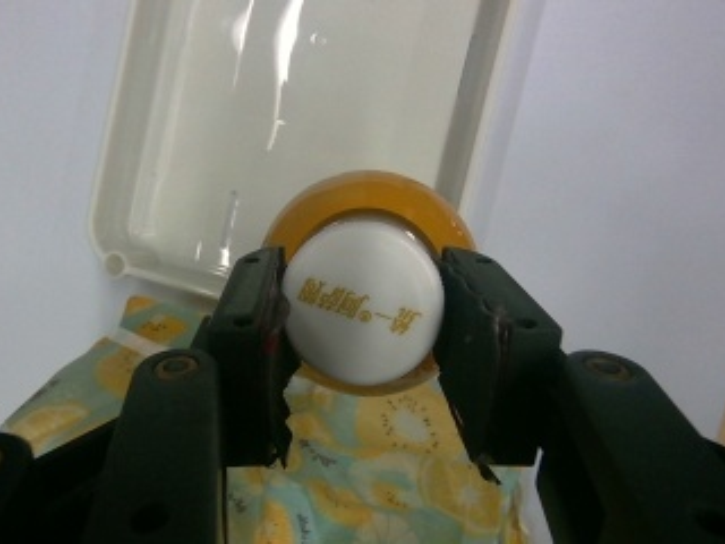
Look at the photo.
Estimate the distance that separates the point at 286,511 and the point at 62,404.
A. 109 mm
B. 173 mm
B
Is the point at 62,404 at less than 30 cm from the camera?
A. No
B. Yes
B
